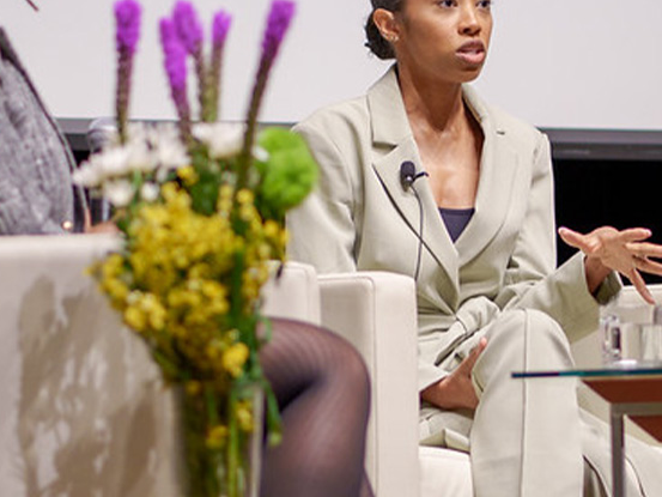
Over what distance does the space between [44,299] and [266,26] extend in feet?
2.11

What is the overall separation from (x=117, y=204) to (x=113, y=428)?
569 mm

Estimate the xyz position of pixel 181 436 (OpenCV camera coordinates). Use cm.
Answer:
(-13, 16, 299)

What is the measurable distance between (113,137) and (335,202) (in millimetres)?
2498

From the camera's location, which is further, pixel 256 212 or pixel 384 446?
pixel 384 446

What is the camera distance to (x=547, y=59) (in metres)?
7.66

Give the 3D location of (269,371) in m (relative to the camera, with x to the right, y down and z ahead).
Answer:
(-0.06, 0.12, 3.51)

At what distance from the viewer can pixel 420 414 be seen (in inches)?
223

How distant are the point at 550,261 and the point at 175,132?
320 cm

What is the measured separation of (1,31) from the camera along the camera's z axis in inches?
156

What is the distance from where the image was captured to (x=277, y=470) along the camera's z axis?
3.46 meters

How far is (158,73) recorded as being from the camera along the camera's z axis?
7373 mm

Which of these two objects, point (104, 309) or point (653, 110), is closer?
point (104, 309)

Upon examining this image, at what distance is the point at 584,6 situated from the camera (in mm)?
7679

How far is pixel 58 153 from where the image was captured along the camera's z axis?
397cm

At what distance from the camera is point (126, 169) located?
2.98 metres

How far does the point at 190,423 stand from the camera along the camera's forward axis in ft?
9.75

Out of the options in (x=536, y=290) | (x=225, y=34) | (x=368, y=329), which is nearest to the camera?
(x=225, y=34)

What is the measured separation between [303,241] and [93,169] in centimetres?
278

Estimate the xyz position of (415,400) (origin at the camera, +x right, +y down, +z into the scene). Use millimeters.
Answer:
(120, 214, 4954)

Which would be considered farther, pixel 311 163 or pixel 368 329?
pixel 368 329

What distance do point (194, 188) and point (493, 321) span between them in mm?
2704

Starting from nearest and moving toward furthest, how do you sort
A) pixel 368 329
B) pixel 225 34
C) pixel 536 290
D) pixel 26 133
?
1. pixel 225 34
2. pixel 26 133
3. pixel 368 329
4. pixel 536 290
